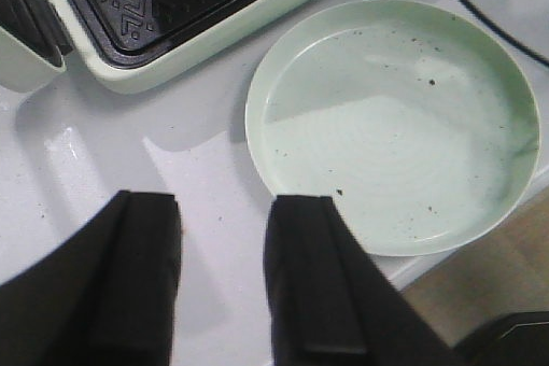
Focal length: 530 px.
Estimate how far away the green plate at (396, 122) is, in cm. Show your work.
Real size ≈ 18.5 cm
Edge pixels: (270, 48), (521, 197)
Apparent size = √((521 - 270)² + (197 - 48)²) = 292 px
Distance from the camera = focal length · real size / apparent size = 530 · 18.5 / 292 = 33.6 cm
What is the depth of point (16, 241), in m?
0.370
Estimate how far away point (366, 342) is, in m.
0.072
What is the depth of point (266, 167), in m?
0.357
